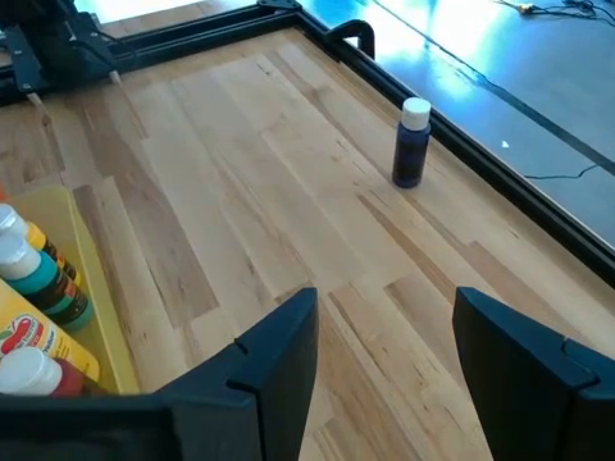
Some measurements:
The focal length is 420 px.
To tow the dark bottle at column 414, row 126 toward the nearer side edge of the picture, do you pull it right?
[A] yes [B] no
[A]
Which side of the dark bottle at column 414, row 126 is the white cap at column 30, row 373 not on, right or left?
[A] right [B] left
[A]
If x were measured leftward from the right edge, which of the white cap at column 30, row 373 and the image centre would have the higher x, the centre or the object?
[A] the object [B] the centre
[A]
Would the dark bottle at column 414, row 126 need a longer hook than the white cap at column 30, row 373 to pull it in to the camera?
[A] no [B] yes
[B]
